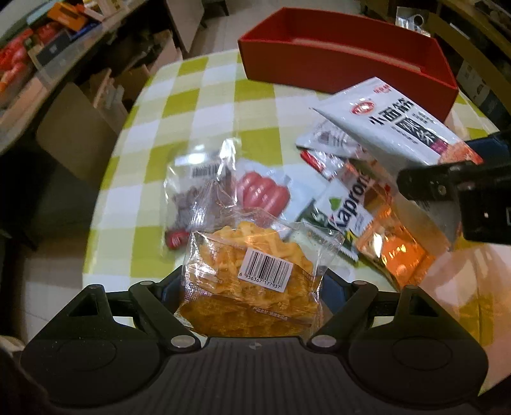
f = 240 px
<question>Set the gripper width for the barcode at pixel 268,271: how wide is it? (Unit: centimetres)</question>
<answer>1.6 centimetres.</answer>
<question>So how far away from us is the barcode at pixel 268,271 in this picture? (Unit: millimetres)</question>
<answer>121 millimetres.</answer>
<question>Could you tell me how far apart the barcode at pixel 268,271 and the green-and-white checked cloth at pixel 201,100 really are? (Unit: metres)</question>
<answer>0.279 metres.</answer>
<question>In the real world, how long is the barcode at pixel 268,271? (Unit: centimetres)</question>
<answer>2.6 centimetres.</answer>
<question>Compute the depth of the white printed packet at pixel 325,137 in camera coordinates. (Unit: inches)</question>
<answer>8.8 inches.</answer>
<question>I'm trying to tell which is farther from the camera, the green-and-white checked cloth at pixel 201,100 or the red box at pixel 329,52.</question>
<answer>The green-and-white checked cloth.</answer>
